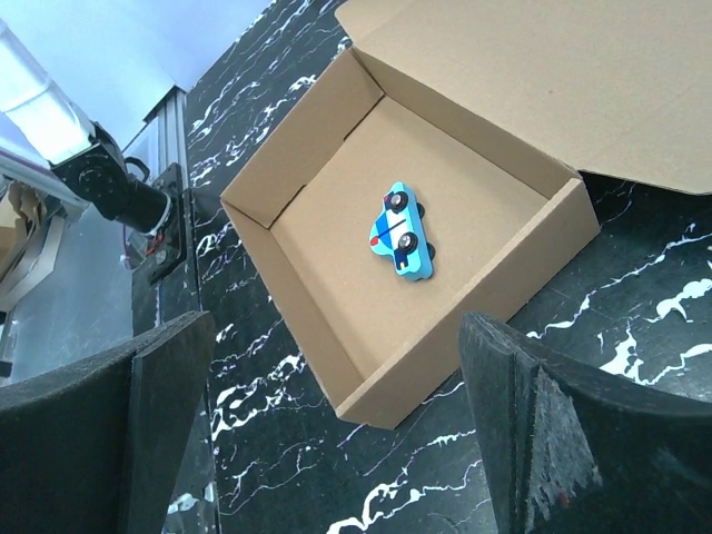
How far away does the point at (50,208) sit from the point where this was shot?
That's 869 millimetres.

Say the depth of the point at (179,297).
Depth: 516 millimetres.

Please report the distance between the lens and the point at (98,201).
The point at (98,201) sits about 519 millimetres away.

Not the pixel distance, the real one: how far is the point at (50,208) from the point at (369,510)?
Around 902 millimetres, point to point.

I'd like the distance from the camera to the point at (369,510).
280 millimetres.

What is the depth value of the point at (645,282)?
Approximately 236 millimetres.

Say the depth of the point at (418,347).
About 238 millimetres.

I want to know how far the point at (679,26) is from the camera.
Around 241 millimetres.

